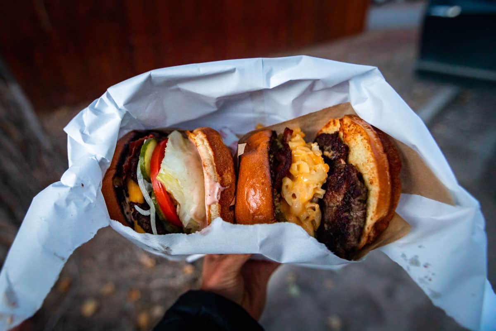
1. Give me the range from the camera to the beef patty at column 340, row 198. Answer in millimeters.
around 271 mm
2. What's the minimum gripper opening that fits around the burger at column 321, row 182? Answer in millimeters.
around 95 mm
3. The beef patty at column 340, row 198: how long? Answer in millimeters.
around 98 mm
